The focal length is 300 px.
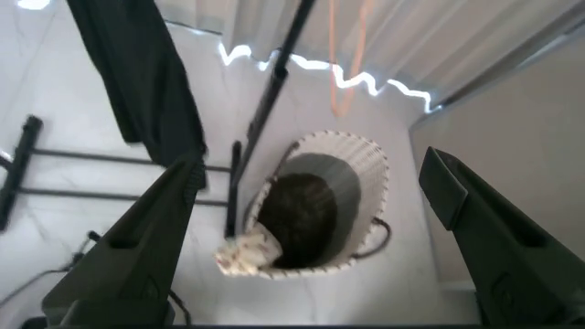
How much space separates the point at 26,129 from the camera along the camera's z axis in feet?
3.29

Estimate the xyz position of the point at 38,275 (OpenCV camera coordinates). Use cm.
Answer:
(-78.1, 33.2, 90.2)

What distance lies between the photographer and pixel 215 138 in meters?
1.24

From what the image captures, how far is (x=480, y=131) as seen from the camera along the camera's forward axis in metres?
1.25

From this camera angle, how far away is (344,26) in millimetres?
1325

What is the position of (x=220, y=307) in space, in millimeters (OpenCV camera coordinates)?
(-249, 488, 1031)

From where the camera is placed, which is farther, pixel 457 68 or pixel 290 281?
pixel 457 68

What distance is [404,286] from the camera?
1271mm

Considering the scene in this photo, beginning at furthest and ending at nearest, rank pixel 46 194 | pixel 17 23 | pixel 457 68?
pixel 457 68 → pixel 17 23 → pixel 46 194

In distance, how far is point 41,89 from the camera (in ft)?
3.58

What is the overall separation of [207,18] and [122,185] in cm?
82.1

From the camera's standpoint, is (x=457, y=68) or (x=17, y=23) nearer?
(x=17, y=23)

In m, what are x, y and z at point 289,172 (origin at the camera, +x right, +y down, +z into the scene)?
(-0.010, 0.018, 1.071)

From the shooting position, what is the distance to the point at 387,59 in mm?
1472

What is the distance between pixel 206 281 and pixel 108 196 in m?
0.46

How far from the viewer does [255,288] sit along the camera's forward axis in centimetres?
108.6

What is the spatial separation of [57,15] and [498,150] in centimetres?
187.1

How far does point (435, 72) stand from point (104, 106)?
5.121 feet

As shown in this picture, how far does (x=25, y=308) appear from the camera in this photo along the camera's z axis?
0.87 meters

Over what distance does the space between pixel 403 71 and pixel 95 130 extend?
145.8 cm

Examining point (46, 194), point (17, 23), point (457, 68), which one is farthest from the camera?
point (457, 68)

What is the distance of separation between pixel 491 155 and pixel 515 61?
1.592 ft

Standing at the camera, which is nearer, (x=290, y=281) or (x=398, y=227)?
(x=290, y=281)
